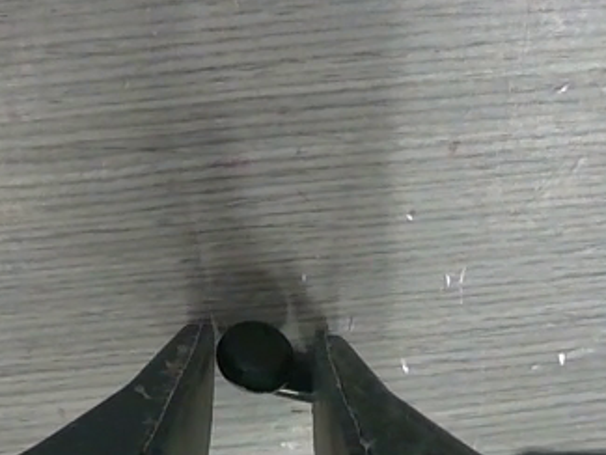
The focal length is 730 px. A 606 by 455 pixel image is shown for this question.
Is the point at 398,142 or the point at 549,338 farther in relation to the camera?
the point at 549,338

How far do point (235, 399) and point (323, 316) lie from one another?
28 mm

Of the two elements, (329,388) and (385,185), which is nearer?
(329,388)

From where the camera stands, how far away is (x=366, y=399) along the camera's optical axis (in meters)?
0.102

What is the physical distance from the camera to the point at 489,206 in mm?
141

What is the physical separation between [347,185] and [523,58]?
3.7 cm

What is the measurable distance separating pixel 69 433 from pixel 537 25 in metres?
0.099

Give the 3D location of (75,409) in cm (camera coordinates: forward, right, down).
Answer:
(15.3, -4.9, 3.9)

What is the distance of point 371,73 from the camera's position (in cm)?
12.8

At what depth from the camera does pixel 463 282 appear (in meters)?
0.149

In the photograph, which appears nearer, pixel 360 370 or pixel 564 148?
pixel 360 370

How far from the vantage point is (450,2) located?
0.407 feet

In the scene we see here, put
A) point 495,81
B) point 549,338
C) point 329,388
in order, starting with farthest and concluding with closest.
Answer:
point 549,338 > point 495,81 > point 329,388

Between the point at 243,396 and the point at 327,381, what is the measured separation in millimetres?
47

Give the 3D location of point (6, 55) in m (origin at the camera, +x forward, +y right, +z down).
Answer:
(0.120, -0.049, -0.029)

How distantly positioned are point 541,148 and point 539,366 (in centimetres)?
5.1

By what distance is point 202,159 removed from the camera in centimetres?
13.2

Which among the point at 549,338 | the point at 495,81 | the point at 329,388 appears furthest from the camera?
the point at 549,338

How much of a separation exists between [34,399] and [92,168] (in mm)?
55

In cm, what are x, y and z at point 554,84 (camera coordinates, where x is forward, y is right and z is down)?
(13.2, 4.4, -2.5)

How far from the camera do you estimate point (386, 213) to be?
0.460 feet

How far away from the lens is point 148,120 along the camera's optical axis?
128mm

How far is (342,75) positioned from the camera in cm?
12.8
